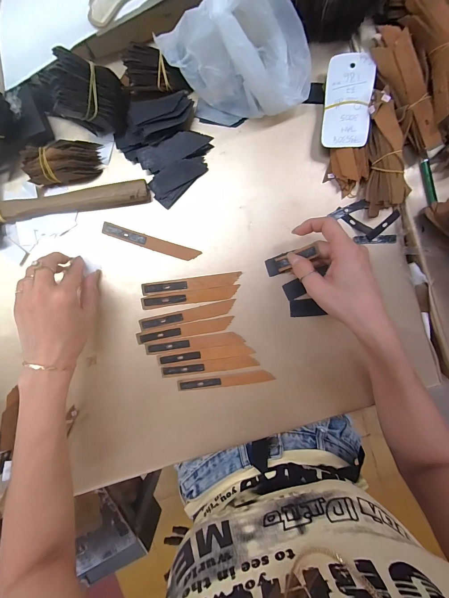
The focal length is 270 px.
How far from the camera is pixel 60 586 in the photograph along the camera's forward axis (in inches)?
10.06

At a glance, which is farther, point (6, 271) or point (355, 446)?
point (355, 446)

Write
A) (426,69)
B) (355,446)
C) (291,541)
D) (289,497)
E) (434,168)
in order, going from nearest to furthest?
(291,541)
(289,497)
(426,69)
(434,168)
(355,446)

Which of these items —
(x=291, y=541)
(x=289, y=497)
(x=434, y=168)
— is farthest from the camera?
(x=434, y=168)

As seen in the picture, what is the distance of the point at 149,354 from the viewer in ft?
1.162

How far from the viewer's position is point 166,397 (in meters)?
0.359

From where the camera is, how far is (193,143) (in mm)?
326

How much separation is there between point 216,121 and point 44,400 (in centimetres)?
37.7

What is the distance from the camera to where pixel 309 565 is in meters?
0.202

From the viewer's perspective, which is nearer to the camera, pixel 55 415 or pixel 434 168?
pixel 55 415

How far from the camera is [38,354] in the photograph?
0.283m

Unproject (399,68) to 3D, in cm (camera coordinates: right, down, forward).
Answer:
(19.6, -25.8, 30.1)

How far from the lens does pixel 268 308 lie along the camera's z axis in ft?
1.167

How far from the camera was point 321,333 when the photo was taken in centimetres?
35.5

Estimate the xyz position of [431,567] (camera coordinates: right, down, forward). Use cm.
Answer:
(15.1, 19.5, 19.6)

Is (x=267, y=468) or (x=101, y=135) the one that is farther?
(x=267, y=468)

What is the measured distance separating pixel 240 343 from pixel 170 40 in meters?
0.354

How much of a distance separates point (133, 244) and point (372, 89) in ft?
1.109

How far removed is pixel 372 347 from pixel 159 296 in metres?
0.252

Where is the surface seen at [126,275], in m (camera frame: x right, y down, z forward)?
(-0.126, -0.030, 0.349)

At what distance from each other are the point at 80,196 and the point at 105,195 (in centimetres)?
3.1

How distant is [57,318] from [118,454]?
216 mm

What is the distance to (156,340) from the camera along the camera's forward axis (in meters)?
0.354
